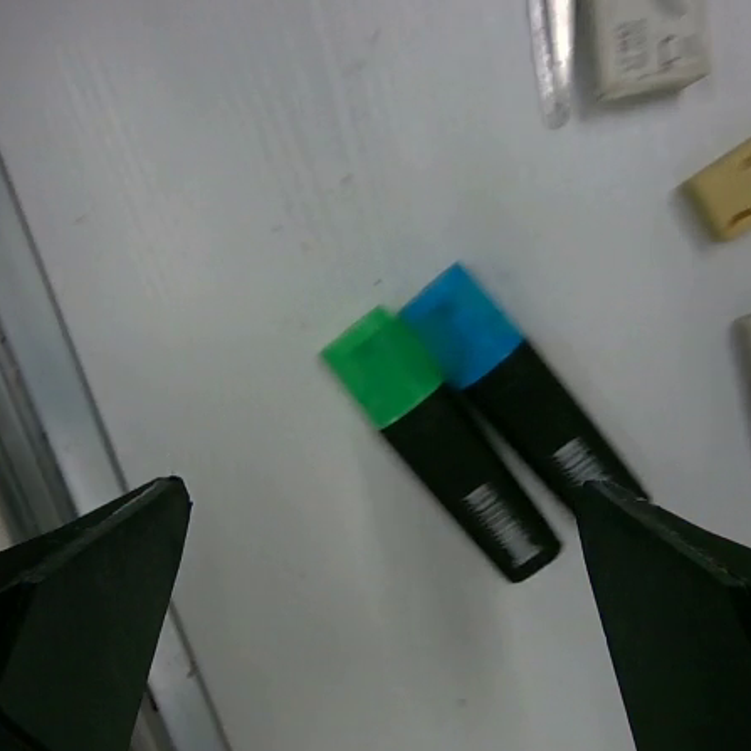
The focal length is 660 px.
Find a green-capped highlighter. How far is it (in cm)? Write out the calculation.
Position in the image: (378, 360)
Edges: (353, 324), (535, 570)
Size in the image = √((535 − 353)² + (570 − 324)²) = 306 px
True size ≈ 10.3 cm
Distance = focal length × true size ÷ size in the image = 660 × 10.3 ÷ 306 = 22.2 cm
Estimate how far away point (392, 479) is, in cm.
23.2
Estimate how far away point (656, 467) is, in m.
0.23
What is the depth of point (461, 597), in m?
0.24
